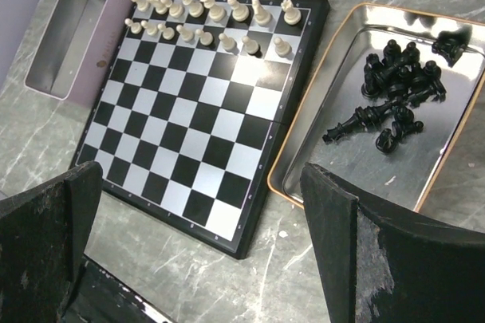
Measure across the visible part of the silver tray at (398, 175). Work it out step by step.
Real span ≈ 13.0 cm
Edges: (312, 77), (453, 142)
Apparent span = sqrt((453 - 312)^2 + (142 - 77)^2) = 155 px
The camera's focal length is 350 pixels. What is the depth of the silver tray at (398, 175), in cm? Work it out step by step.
Distance from the camera = focal length * real span / apparent span = 350 * 13.0 / 155 = 29.4 cm
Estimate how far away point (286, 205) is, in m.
0.345
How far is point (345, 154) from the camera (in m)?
0.330
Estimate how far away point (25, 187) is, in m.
0.541
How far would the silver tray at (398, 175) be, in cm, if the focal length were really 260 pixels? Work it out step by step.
Distance from the camera = focal length * real span / apparent span = 260 * 13.0 / 155 = 21.8 cm
